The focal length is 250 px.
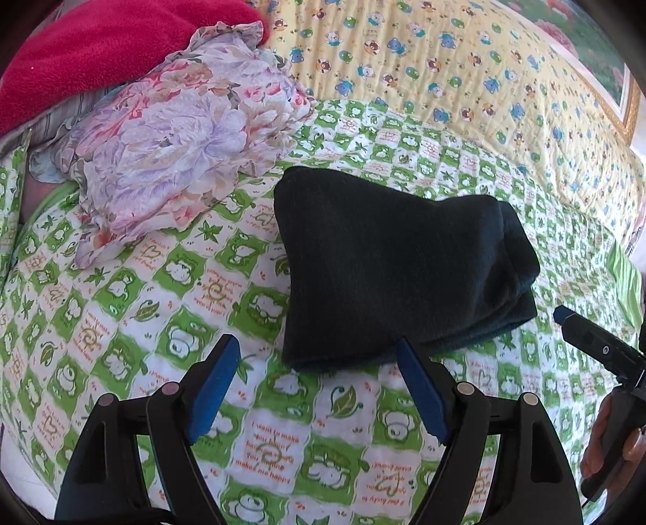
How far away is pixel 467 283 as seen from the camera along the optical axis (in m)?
0.155

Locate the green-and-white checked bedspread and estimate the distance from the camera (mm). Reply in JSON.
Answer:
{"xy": [169, 330], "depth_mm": 157}

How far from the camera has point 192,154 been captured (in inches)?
9.70

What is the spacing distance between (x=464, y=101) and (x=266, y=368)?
1.805ft

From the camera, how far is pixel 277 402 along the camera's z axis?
0.145 metres

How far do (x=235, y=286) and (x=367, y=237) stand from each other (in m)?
0.111

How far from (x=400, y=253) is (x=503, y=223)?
0.418ft

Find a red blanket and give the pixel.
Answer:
[88, 45]

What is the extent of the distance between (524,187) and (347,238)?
47.3 cm

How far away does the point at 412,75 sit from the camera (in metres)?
0.341

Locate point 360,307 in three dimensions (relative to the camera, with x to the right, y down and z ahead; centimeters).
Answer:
(2.3, 1.9, 13.2)

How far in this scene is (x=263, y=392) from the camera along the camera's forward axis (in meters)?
0.148

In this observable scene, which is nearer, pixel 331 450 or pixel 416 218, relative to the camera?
pixel 331 450

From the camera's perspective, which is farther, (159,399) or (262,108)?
(262,108)

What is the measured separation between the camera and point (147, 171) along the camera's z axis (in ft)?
0.677

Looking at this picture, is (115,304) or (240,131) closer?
(115,304)

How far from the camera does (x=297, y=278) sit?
140mm

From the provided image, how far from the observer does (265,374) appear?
6.14 inches

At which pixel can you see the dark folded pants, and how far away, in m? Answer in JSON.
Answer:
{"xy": [387, 266], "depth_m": 0.153}

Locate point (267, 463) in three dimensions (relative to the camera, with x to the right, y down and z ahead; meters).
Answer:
(-0.031, 0.118, 0.117)
